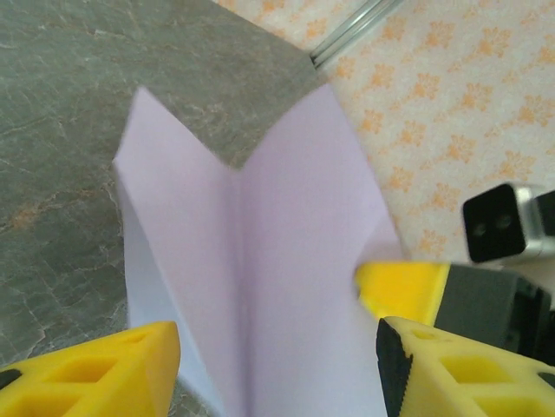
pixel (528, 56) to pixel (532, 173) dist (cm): 19.2
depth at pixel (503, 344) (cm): 12.8
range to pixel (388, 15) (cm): 70.3
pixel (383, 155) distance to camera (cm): 72.7
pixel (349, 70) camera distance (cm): 76.9
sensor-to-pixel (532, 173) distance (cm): 56.4
